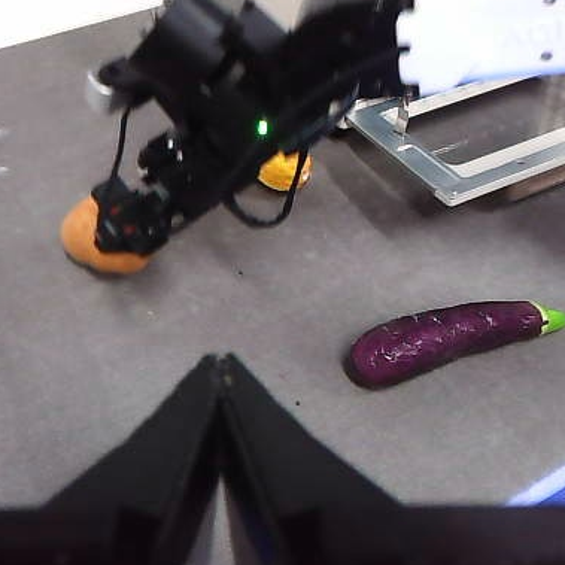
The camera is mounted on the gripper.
how far left-right is the eggplant relative to the hand
Give it in millimetres.
128 mm to the right.

Along the tool's pointing axis, how far past the tip is the eggplant? Give it in millimetres.
Approx. 302 mm.

